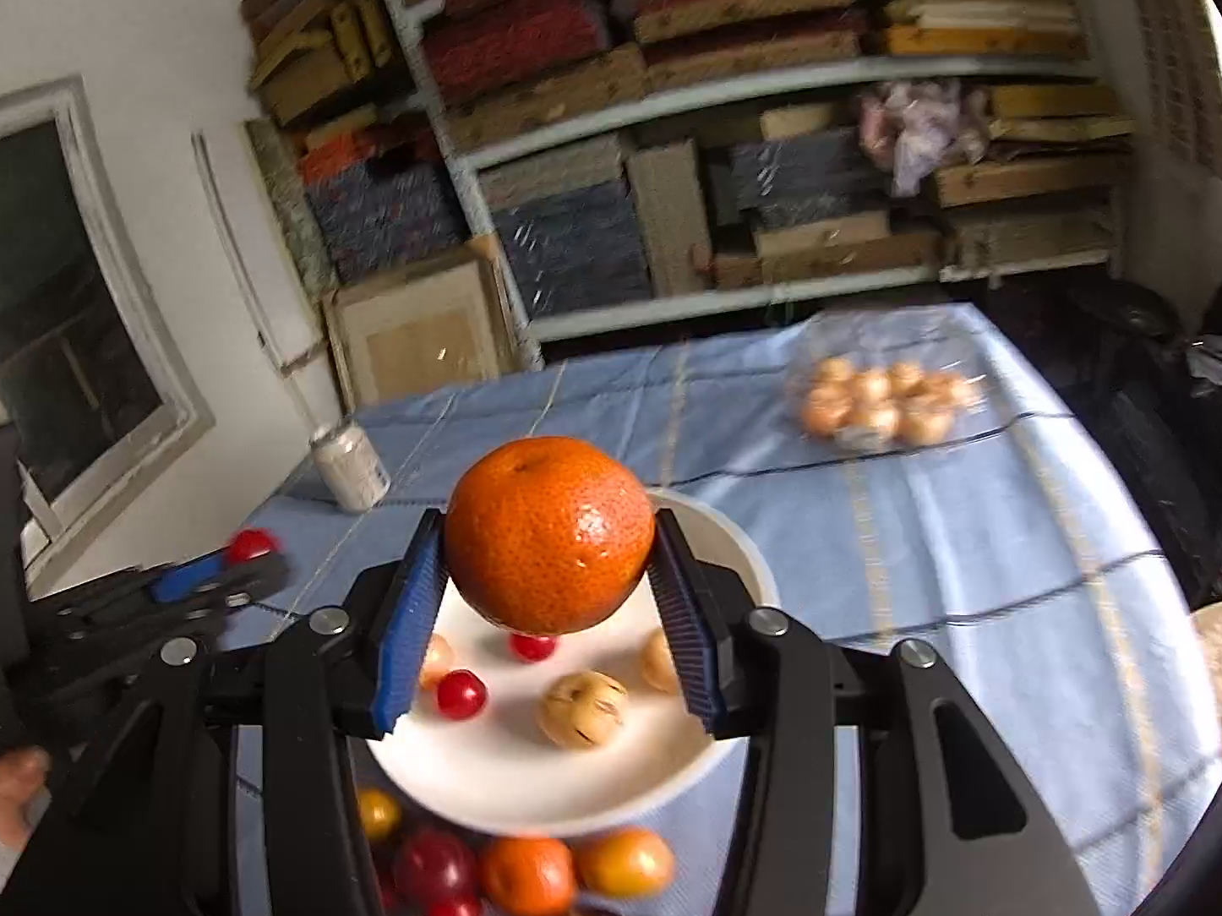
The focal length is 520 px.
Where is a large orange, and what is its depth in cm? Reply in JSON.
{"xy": [547, 537], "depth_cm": 9.6}
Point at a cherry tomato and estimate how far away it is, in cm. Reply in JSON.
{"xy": [462, 694], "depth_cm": 25.9}
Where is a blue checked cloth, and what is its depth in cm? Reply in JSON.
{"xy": [899, 560], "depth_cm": 26.3}
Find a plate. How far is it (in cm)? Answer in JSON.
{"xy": [491, 774], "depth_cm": 22.7}
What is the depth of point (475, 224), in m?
1.399
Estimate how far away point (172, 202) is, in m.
1.155
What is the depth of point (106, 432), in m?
1.050
